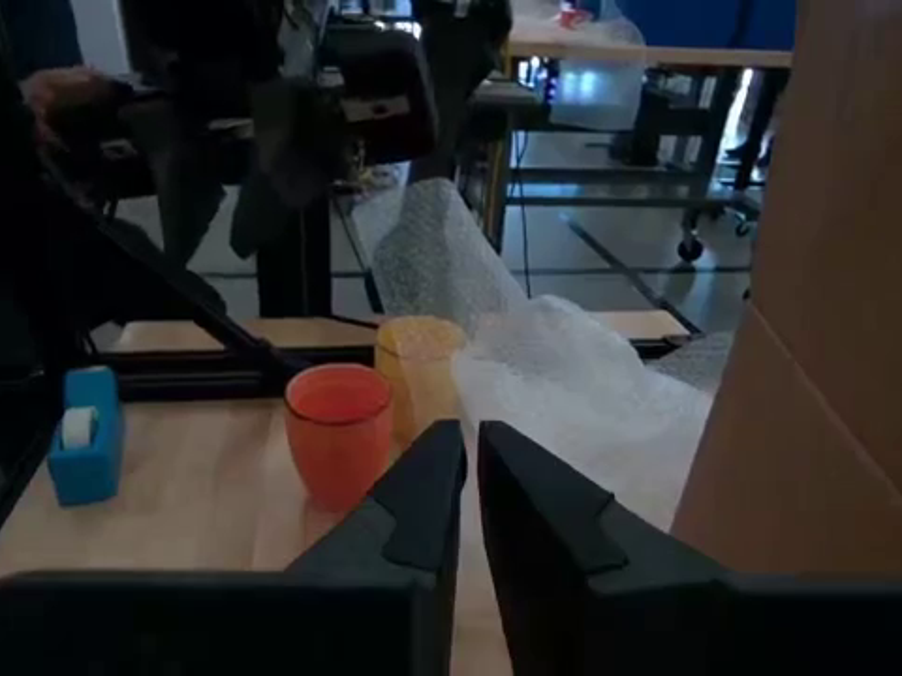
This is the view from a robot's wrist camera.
Q: gap between jaw tips and the orange mug at pixel x=339, y=432, in mm?
A: About 364 millimetres.
